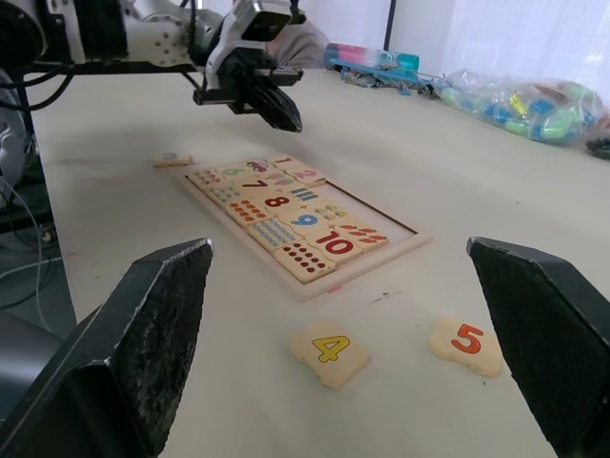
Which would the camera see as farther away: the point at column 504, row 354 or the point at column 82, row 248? the point at column 82, row 248
